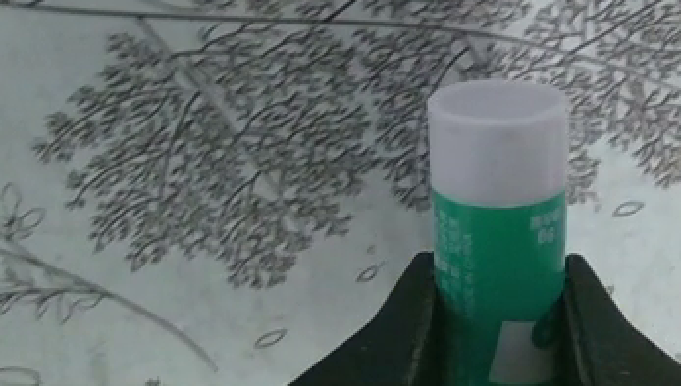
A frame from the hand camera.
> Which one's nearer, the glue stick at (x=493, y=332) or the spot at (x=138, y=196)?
I'd say the glue stick at (x=493, y=332).
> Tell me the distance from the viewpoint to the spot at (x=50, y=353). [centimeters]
The spot at (x=50, y=353) sits about 16.2 cm away.
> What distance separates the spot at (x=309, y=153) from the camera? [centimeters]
That's 15.0 cm.
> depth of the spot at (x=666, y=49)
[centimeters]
Estimated at 14.4 cm.
